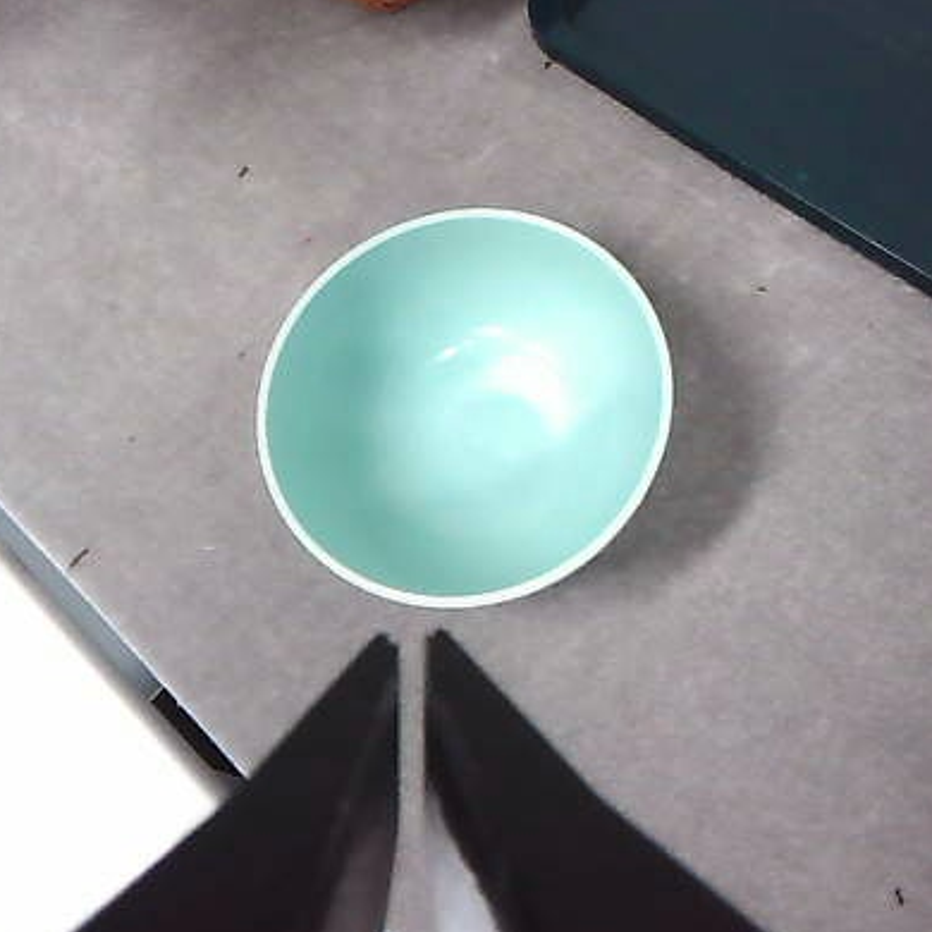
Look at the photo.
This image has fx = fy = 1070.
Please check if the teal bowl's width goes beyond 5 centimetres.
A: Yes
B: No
A

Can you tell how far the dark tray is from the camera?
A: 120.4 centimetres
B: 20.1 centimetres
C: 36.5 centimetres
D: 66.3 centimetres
C

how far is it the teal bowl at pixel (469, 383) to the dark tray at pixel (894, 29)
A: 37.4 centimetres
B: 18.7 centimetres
B

